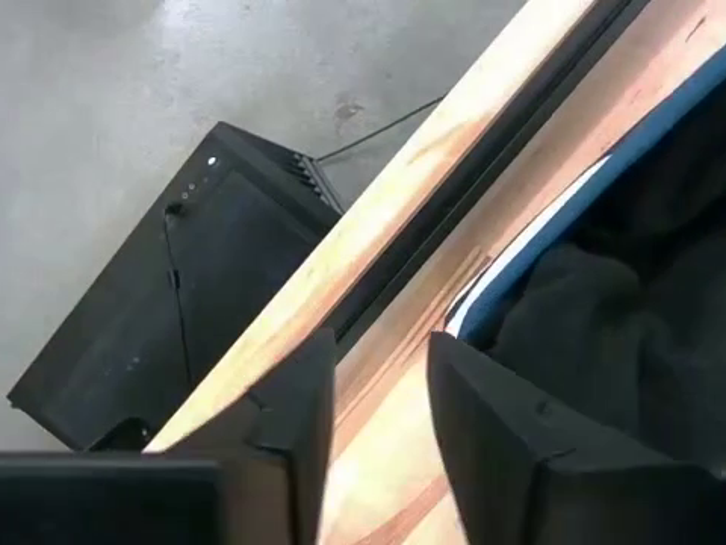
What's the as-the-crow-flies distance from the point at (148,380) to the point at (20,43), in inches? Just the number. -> 38.2
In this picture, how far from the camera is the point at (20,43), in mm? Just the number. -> 1079
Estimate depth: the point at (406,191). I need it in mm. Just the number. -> 249
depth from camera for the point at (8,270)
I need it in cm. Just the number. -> 110.1
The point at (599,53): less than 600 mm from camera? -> yes
